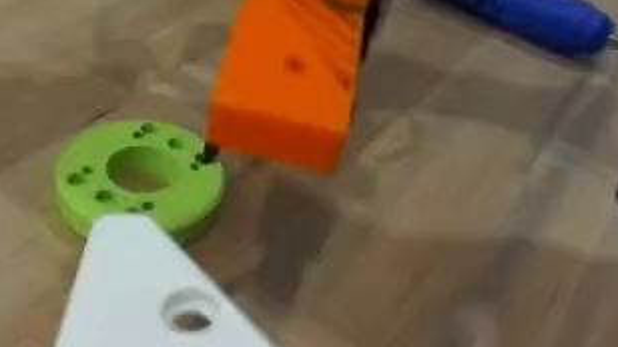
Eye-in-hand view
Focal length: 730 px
Question: Depth to the surface at (610, 269), please.
Answer: 42.6 centimetres

Question: How much distance separates the camera from the disc near (137, 171)?
Answer: 40.0 centimetres

Question: Check which of the surface at (9, 49) and the surface at (269, 99) is farther from the camera.
Answer: the surface at (9, 49)

Question: what depth is the surface at (31, 53) at
Answer: 47.9 centimetres

Question: So how far is the surface at (9, 49) from the disc near (137, 171)?
Answer: 15.5 centimetres

Question: The surface at (31, 53) from the surface at (610, 269), distance?
Answer: 38.6 centimetres

Question: What distance is the surface at (105, 137) from the camera at?
Answer: 39.8 centimetres

